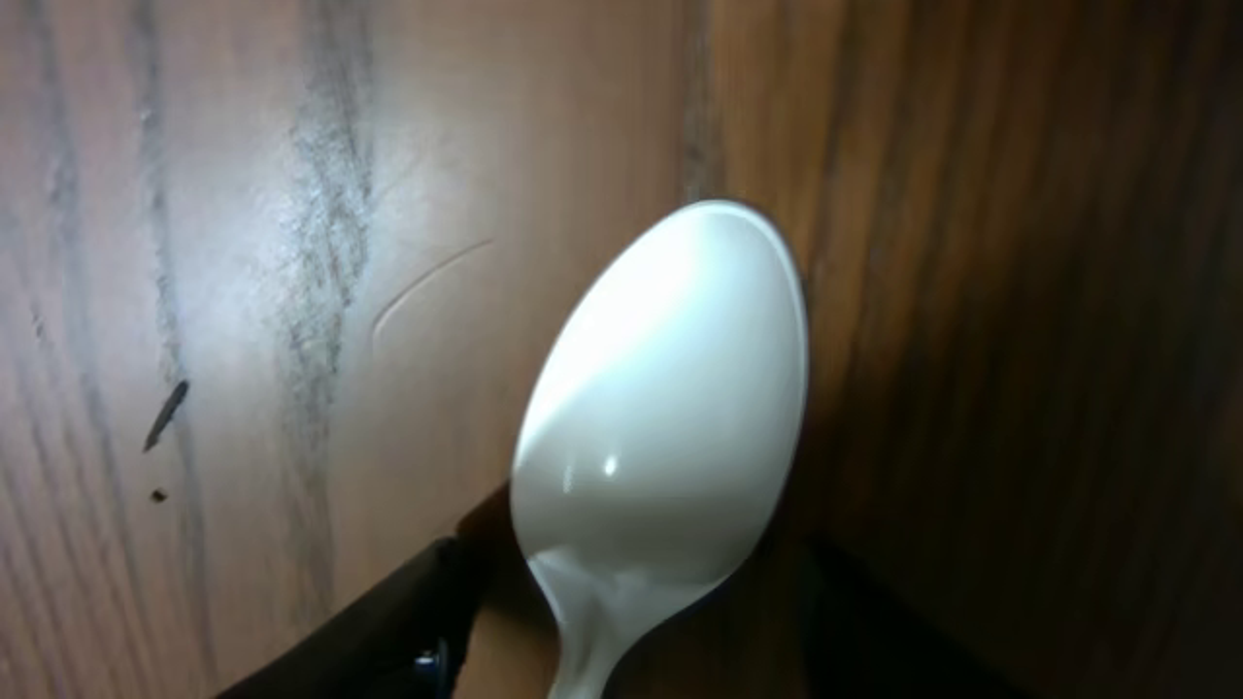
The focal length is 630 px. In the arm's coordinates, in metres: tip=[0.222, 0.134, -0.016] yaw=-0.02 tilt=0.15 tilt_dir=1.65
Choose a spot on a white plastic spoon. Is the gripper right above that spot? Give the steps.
White plastic spoon: pixel (663, 420)
Going straight down, the gripper lands at: (620, 573)
Offset right in the picture: about 0.005 m
Offset up in the picture: about 0.028 m
Picture right, in the arm's axes = (cos(yaw), sin(yaw)) = (cos(-0.02), sin(-0.02)) = (1.000, -0.020)
Picture up, in the arm's axes = (-sin(yaw), cos(yaw)) = (0.020, 1.000)
Move = offset right * picture right + offset up * picture up = 0.005 * (1.000, -0.020) + 0.028 * (0.020, 1.000) = (0.006, 0.028) m
Target = tip + move = (0.222, 0.134) + (0.006, 0.028) = (0.228, 0.162) m
Distance to move = sqrt(0.006^2 + 0.028^2) = 0.029 m
Lined up (within 0.02 m)? 0.029 >= 0.02, so no
